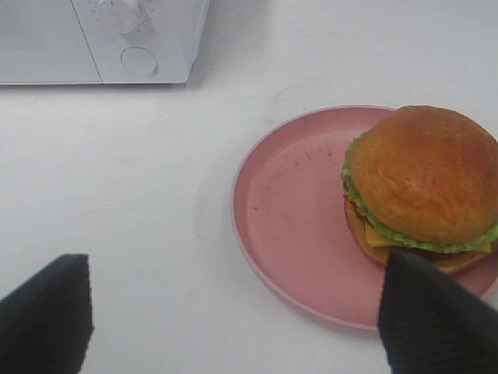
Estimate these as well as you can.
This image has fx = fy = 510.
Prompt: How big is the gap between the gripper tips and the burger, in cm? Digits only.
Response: 23.3

